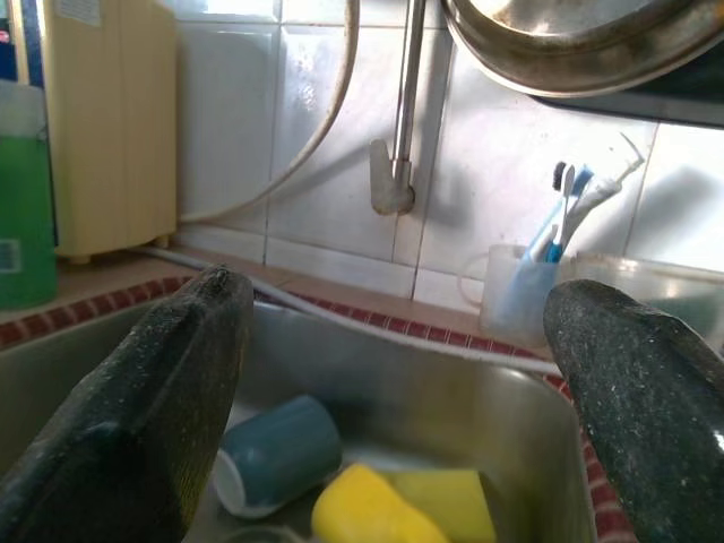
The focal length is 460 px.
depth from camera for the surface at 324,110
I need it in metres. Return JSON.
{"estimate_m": 0.491}

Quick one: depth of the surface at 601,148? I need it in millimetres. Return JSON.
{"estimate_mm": 406}

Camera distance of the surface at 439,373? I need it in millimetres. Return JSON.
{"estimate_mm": 401}

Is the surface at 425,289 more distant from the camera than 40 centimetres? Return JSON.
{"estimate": true}

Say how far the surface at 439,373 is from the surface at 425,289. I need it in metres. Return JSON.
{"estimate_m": 0.112}

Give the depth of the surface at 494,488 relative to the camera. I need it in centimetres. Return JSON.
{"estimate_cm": 38.7}

